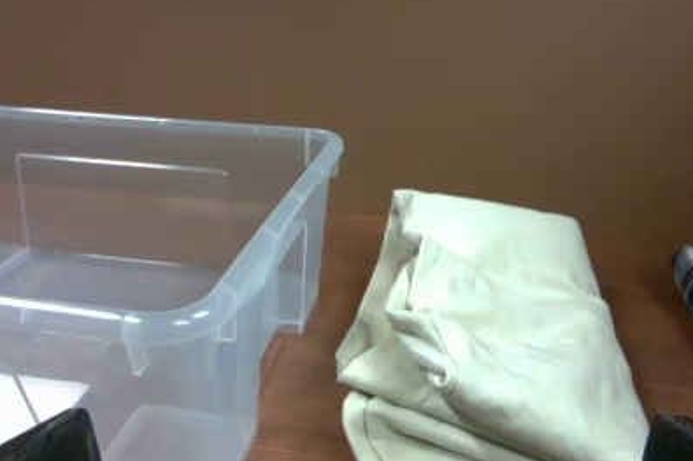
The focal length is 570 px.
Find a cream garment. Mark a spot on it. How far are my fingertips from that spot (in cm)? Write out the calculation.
Where the fingertips would meet: at (384, 440), depth ≈ 9.5 cm
Cream garment: at (493, 411), depth ≈ 28.1 cm
Ahead = object depth - fingertip depth = 28.1 - 9.5 = 18.6 cm
Right of the fingertips ≈ 5.3 cm
Down from the fingertips ≈ 5.4 cm
Distance = √(ahead² + right² + down²) = √(18.6² + 5.3² + 5.4²) = 20.1 cm
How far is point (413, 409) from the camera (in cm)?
30.5
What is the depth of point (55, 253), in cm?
52.1
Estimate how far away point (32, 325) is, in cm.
21.8
